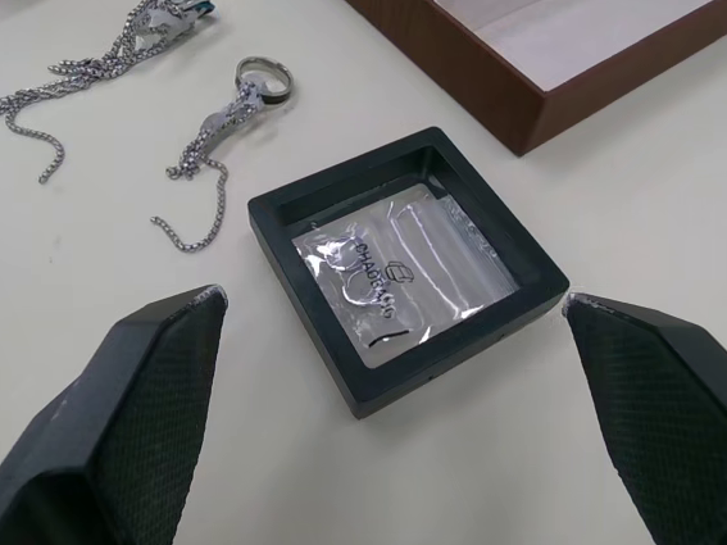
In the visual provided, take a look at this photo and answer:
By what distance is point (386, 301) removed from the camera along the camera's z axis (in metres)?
0.144

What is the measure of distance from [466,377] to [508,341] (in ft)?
0.058

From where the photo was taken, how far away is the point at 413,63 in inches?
8.07

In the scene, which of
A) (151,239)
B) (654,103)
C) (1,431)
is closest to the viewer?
(1,431)

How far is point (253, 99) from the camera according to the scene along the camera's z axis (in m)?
0.180

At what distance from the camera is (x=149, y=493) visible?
0.219ft

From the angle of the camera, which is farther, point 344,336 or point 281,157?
point 281,157

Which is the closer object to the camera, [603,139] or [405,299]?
[405,299]

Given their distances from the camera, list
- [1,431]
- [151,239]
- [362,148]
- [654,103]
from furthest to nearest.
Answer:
1. [654,103]
2. [362,148]
3. [151,239]
4. [1,431]

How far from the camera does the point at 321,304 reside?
0.444ft

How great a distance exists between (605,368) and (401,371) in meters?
0.051

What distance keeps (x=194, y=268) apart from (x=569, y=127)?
149 mm

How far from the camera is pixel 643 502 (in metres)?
0.079

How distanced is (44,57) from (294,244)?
14.2cm

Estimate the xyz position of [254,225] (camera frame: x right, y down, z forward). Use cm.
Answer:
(-3.2, -1.4, 14.7)

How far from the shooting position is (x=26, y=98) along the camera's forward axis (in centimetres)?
18.6

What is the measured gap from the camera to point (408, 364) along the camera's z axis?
0.419 ft

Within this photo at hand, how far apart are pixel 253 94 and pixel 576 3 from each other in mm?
154

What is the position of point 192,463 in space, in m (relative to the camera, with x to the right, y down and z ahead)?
(-0.029, 0.032, 0.084)

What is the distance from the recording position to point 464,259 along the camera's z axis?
15.1cm

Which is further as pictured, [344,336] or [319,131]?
[319,131]

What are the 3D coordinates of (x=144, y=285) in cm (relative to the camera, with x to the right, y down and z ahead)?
(-6.7, 0.4, 15.2)

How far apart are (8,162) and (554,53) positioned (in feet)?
0.704
